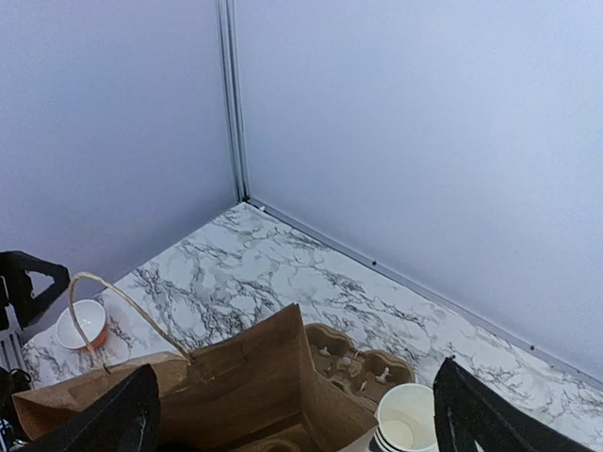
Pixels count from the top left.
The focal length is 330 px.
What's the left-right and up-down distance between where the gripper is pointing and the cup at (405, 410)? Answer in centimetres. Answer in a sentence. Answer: It needs 14.6 cm right and 29.0 cm down.
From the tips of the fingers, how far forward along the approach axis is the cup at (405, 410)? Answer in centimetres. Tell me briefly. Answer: 15.5 cm forward.
